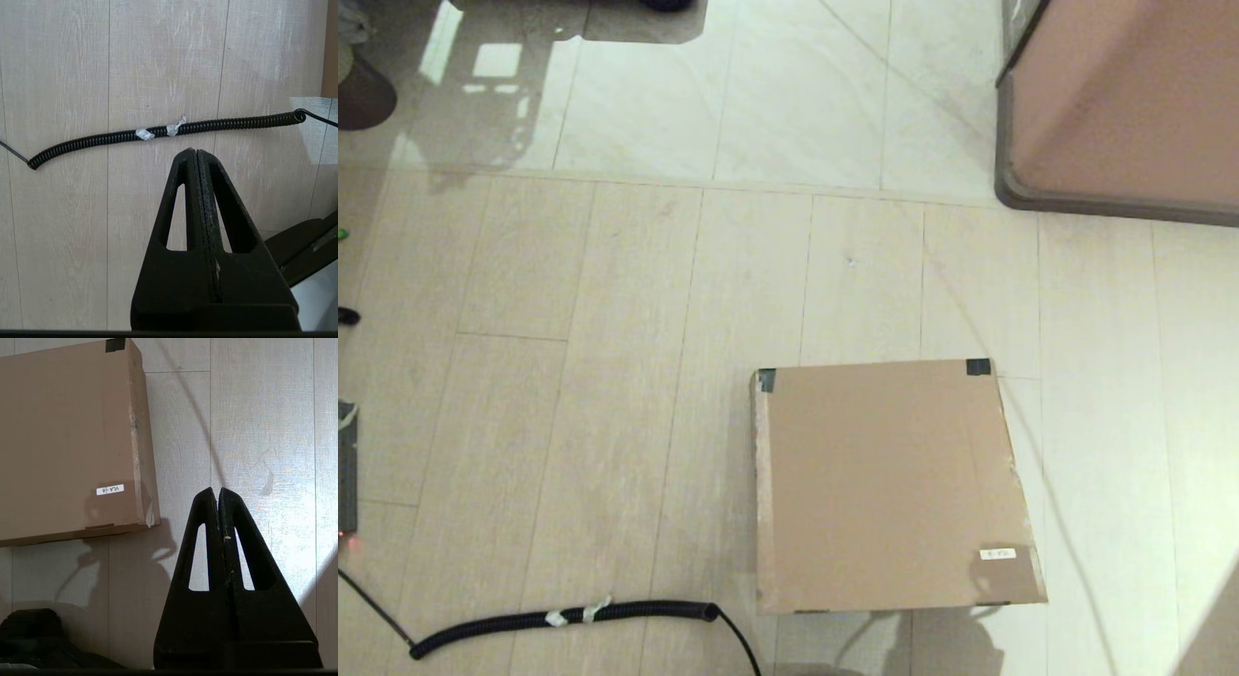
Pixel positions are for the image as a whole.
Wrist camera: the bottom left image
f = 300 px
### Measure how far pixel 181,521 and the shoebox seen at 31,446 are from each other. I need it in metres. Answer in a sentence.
distance from pixel 181,521 to the shoebox seen at 31,446 is roughly 0.297 meters

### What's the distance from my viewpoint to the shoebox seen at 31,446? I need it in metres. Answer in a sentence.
The camera sees the shoebox seen at 31,446 at a depth of 0.478 meters.

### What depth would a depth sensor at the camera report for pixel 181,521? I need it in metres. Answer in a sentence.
The image puts pixel 181,521 at a depth of 0.611 meters.

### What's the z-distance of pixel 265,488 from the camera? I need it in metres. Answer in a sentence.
Seen from the camera, pixel 265,488 lies at a depth of 0.594 meters.

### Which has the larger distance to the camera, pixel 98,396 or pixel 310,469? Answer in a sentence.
Between pixel 98,396 and pixel 310,469, the greater distance from the camera belongs to pixel 310,469.

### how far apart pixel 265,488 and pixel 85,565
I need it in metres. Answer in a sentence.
The direct distance between pixel 265,488 and pixel 85,565 works out to 0.401 meters.

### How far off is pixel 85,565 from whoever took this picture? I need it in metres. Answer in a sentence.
The depth of pixel 85,565 is 0.639 meters.

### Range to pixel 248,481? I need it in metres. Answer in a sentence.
The estimated depth of pixel 248,481 from the camera is 0.598 meters.

